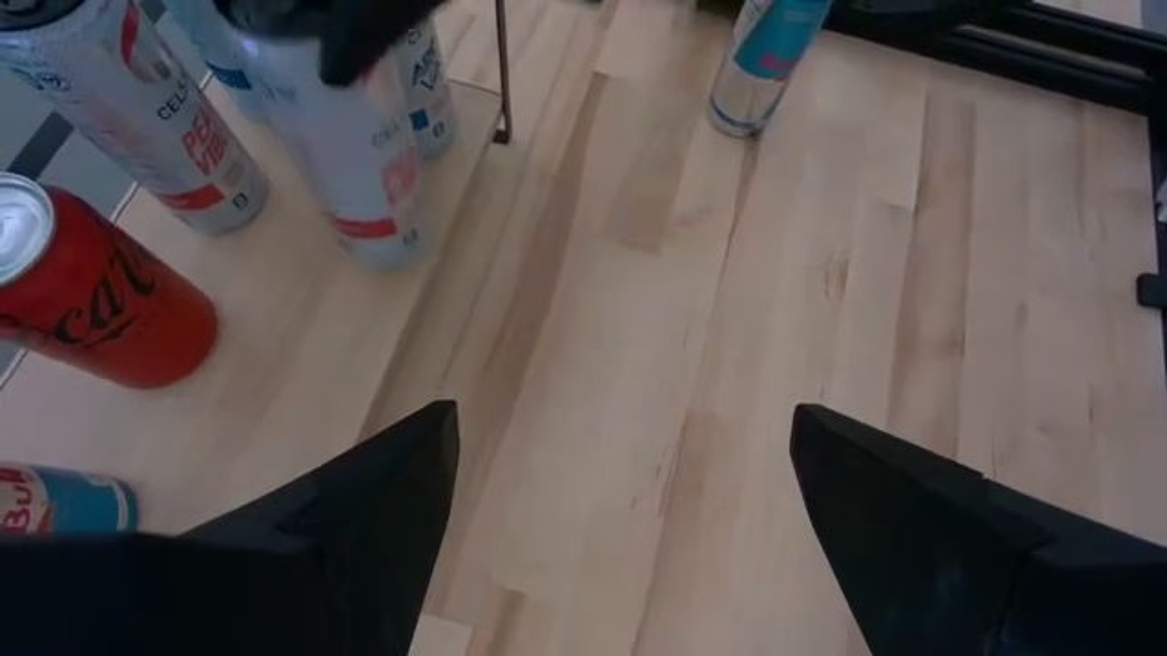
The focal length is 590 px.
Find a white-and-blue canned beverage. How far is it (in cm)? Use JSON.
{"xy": [775, 28], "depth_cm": 37.4}
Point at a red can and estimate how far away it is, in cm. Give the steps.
Location: (103, 310)
Edges: (67, 361), (118, 231)
Size in the image = √((118 - 67)² + (361 - 231)²) = 140 px
Real size ≈ 6.4 cm
Depth = focal length × real size / size in the image = 590 × 6.4 / 140 = 27.0 cm
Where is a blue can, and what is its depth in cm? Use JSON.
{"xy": [55, 500], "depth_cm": 25.6}
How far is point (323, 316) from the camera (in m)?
0.35
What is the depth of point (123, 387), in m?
0.33
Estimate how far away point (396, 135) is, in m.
0.27
